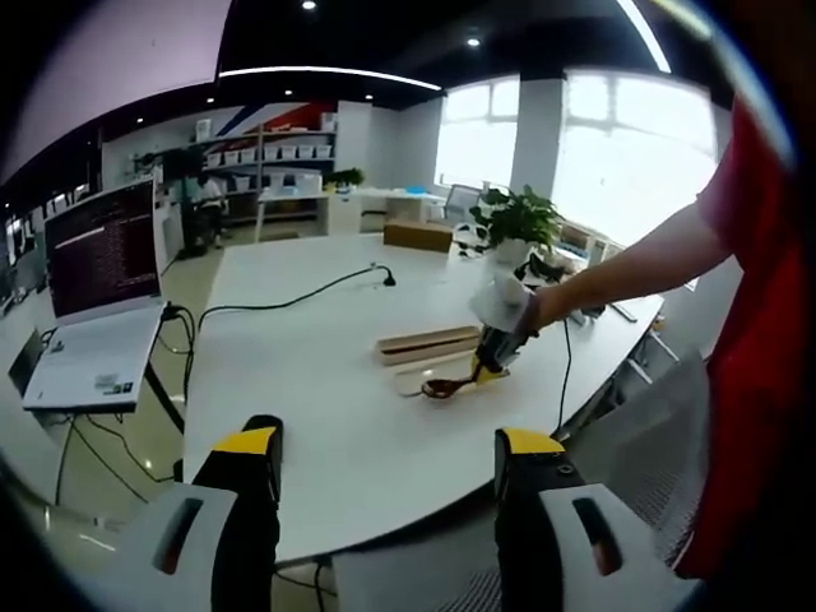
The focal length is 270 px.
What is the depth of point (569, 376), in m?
0.50
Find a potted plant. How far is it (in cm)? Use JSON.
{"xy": [519, 222], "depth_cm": 105.8}
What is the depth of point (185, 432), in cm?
29.0
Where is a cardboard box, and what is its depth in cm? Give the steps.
Location: (412, 235)
Edges: (383, 230), (452, 240)
Span in the image = √((452 - 383)² + (240 - 230)²) = 70 px
Actual span ≈ 30.7 cm
Depth = focal length · actual span / span in the image = 270 · 30.7 / 70 = 118.4 cm
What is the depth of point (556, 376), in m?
0.50
